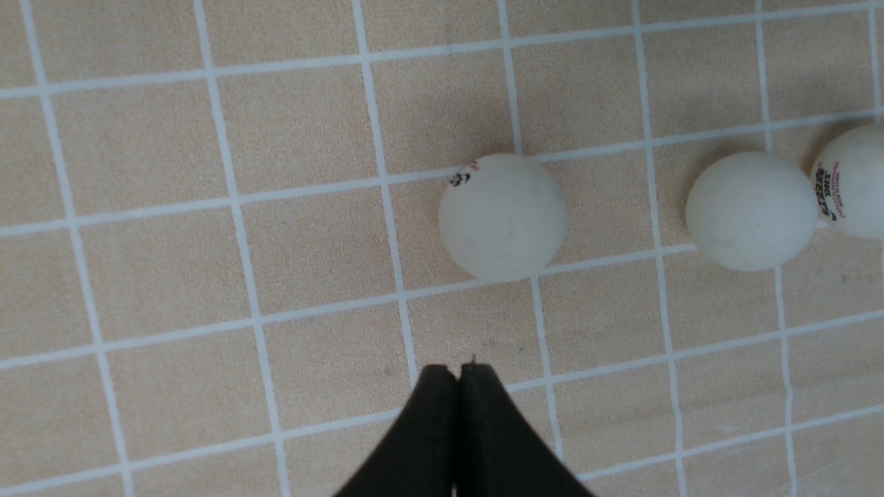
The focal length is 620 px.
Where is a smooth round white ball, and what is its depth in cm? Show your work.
Position in the image: (501, 206)
Opposite edges: (438, 218), (566, 218)
Size in pixels = 566 − 438 = 128 px
Real size ≈ 3.8 cm
Depth = focal length × real size ÷ size in pixels = 620 × 3.8 ÷ 128 = 18.4 cm
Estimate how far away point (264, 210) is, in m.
0.198
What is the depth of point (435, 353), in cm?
21.3
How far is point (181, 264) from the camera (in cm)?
19.4
